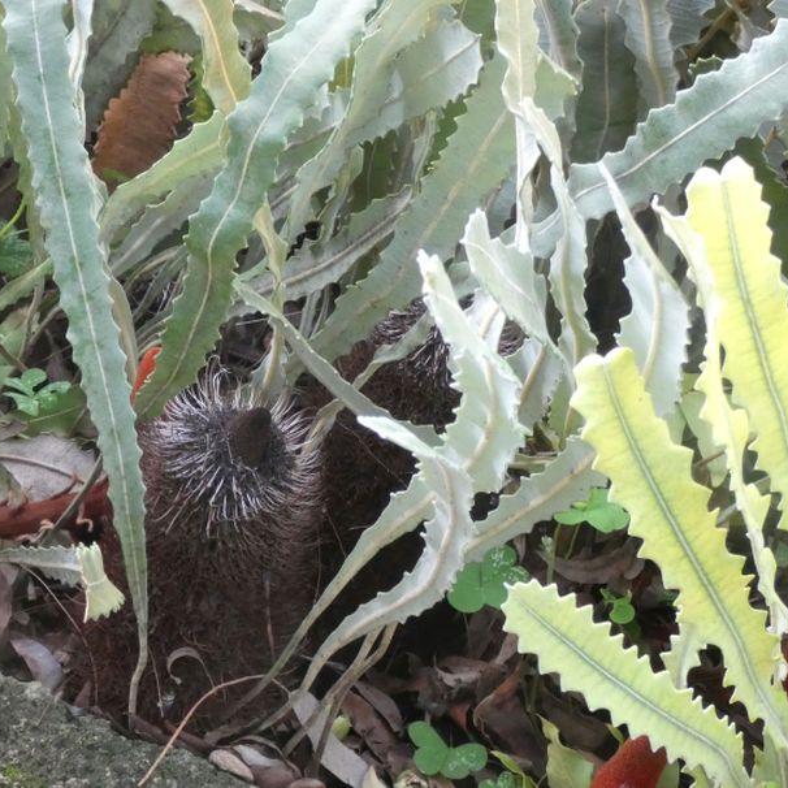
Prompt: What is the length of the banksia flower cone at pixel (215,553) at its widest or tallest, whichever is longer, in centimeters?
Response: 15 centimeters

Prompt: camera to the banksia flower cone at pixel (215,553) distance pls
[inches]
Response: 36 inches

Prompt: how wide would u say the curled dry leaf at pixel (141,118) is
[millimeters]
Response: 41 millimeters

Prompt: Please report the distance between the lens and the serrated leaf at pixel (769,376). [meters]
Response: 0.76 meters

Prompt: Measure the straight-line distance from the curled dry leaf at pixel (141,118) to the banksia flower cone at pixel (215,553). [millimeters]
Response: 303 millimeters

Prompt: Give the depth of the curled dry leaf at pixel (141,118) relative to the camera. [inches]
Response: 44 inches

